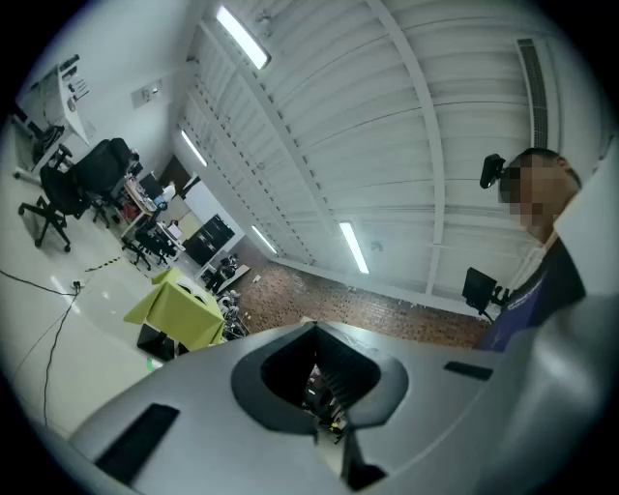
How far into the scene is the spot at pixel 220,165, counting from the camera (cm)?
The camera is 334.8 centimeters from the spot at pixel 220,165.
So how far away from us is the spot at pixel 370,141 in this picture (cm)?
Around 132.0 centimeters.
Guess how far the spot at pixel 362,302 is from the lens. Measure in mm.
The depth is 2768 millimeters.
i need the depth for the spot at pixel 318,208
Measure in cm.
I'd say 231.4 centimeters.
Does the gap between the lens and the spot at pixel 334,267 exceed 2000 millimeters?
yes
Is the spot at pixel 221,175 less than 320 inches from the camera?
yes
